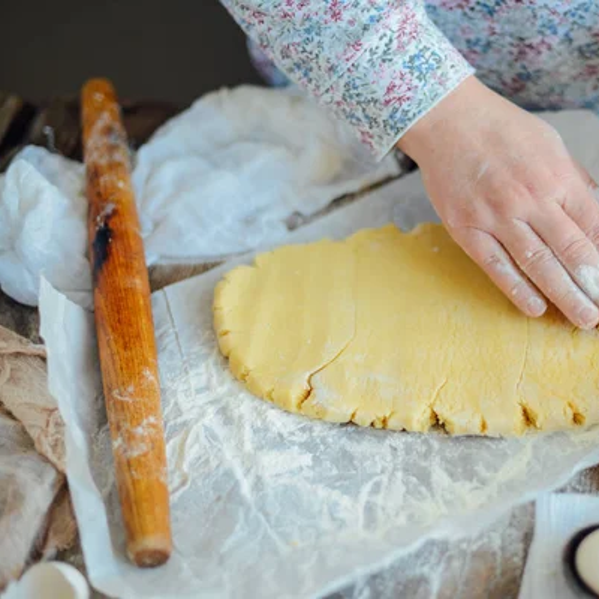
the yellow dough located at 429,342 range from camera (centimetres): 85.3
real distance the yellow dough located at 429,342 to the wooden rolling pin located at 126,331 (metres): 0.186
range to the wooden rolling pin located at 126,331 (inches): 33.6
